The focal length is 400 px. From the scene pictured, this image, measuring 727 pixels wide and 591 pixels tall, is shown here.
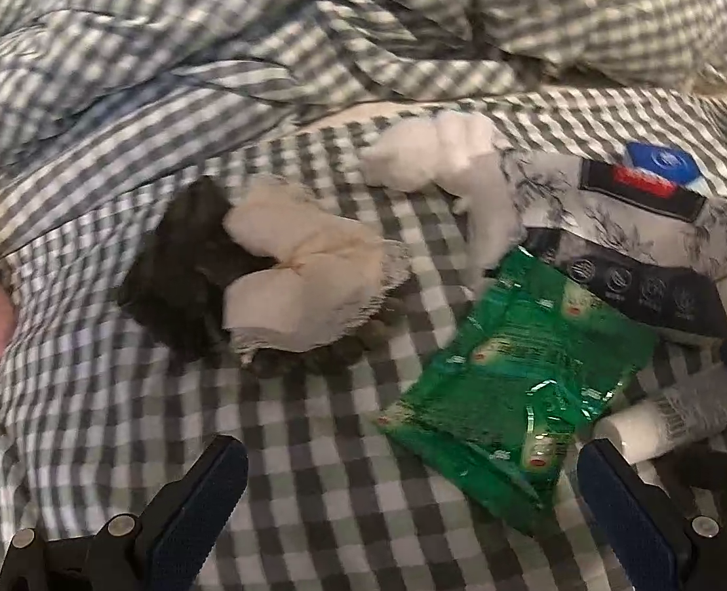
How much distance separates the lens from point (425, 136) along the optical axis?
0.185 meters

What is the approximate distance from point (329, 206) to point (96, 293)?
0.504 ft

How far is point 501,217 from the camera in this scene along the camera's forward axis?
6.07 inches

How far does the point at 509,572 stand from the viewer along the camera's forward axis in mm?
100

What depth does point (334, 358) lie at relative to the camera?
0.158 meters

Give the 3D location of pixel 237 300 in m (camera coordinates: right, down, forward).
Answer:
(-0.049, 0.002, 0.151)

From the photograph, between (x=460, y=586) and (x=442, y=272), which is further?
(x=442, y=272)

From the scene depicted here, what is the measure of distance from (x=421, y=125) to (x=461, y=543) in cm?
18.1

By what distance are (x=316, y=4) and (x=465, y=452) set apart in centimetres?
30.0

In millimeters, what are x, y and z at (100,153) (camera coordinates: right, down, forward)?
(-196, -107, 240)

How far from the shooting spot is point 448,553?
4.26 inches

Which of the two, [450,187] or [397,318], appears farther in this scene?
[450,187]

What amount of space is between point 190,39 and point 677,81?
0.392m

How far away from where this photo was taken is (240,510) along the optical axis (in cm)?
12.7

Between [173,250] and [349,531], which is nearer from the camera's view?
[349,531]

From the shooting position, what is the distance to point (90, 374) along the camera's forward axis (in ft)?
0.569

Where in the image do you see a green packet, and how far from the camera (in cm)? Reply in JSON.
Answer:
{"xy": [518, 382], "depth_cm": 12.2}

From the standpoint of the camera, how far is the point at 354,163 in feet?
0.796
